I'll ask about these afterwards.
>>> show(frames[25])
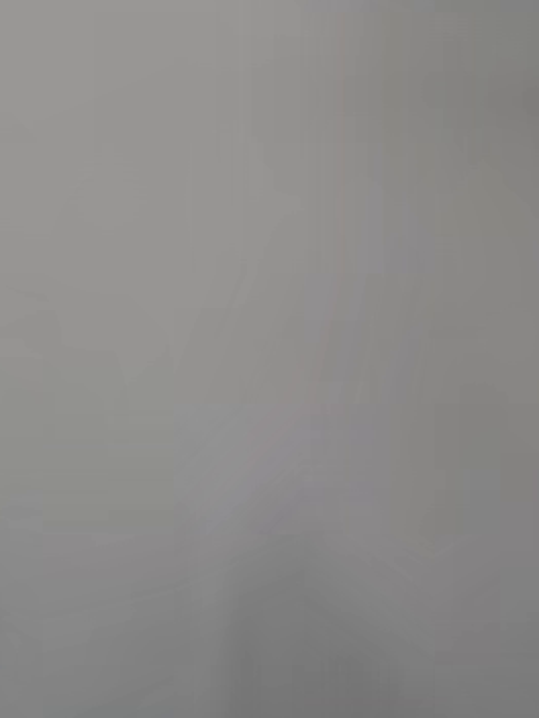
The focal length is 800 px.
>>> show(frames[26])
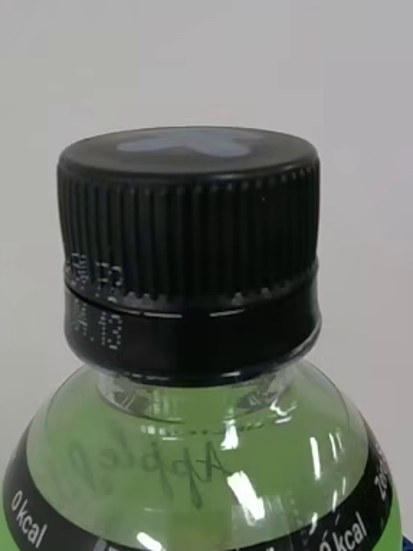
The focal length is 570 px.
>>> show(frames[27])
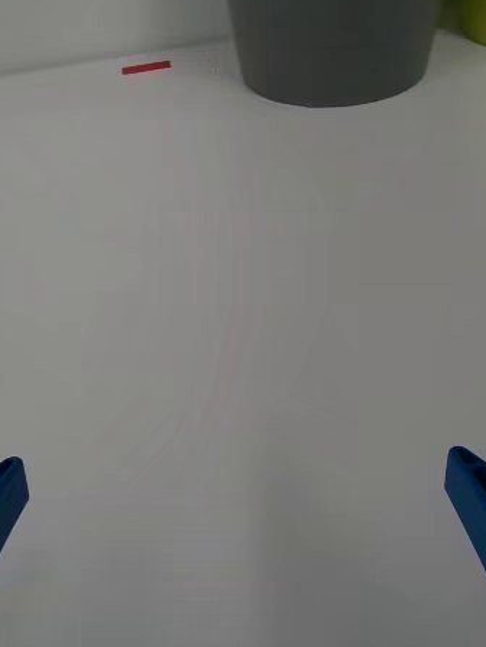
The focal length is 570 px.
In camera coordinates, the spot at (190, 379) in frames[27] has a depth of 25 cm.
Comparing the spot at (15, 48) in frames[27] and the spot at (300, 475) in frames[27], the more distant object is the spot at (15, 48) in frames[27].
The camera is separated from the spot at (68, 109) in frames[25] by 34 cm.
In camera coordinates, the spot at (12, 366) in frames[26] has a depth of 24 cm.
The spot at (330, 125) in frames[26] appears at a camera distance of 33 cm.
